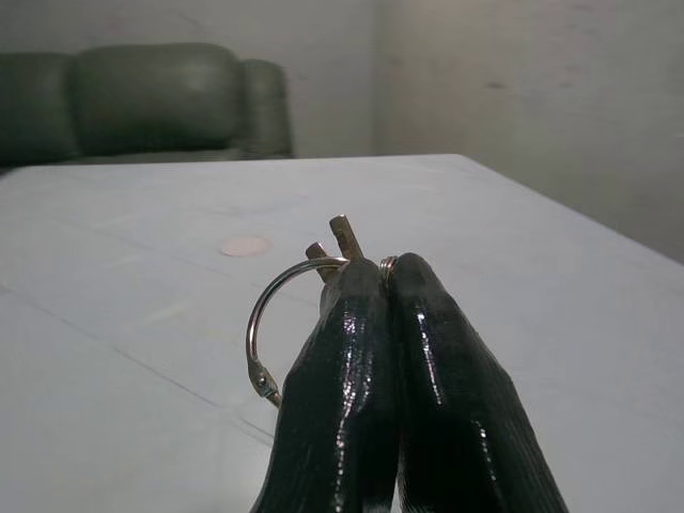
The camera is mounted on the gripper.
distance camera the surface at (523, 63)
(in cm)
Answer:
About 80.3 centimeters.
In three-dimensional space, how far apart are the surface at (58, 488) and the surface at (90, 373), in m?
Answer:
approx 0.079 meters
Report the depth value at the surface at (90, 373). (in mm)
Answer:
The depth is 257 millimeters.
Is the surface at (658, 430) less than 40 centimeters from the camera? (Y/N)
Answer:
Y.
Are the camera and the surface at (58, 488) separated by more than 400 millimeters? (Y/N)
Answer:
N.
